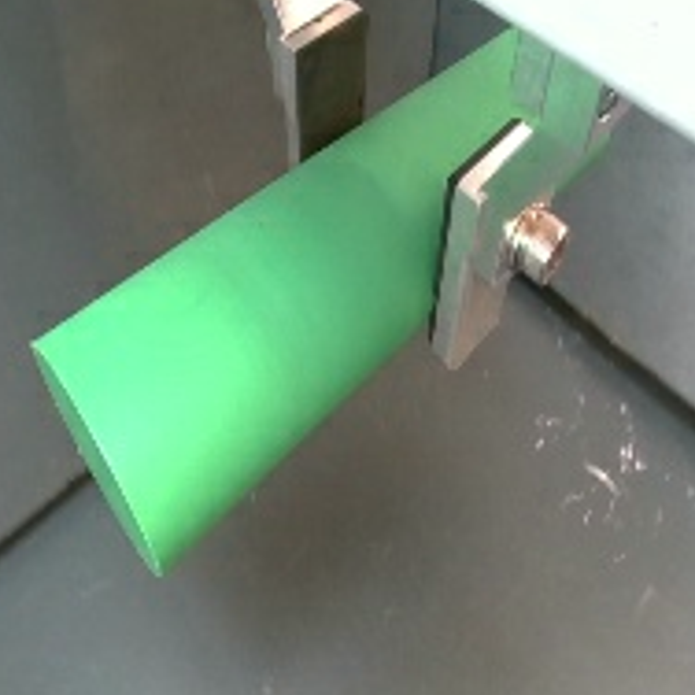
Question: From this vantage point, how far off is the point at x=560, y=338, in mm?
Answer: 259 millimeters

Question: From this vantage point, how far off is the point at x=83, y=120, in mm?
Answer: 209 millimeters

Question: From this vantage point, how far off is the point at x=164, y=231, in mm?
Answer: 226 millimeters

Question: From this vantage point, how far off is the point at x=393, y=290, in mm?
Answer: 138 millimeters

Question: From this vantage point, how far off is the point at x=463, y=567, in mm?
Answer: 205 millimeters

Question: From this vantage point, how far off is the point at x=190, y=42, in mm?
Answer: 229 millimeters

